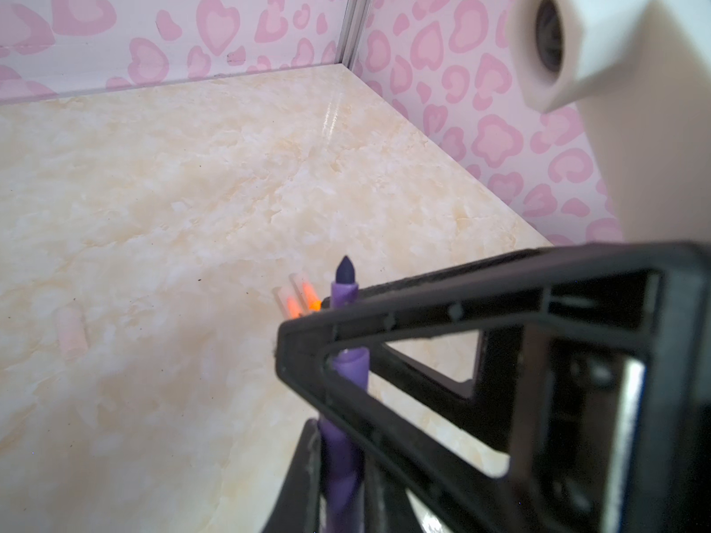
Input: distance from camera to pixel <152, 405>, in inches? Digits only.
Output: 8.7
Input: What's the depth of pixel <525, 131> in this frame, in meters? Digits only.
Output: 0.533
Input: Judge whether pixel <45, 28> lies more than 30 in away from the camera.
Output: no
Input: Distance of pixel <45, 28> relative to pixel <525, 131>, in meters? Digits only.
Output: 0.689
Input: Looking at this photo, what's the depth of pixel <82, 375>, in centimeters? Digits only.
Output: 21.7
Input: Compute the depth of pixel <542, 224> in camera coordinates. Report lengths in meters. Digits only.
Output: 0.573
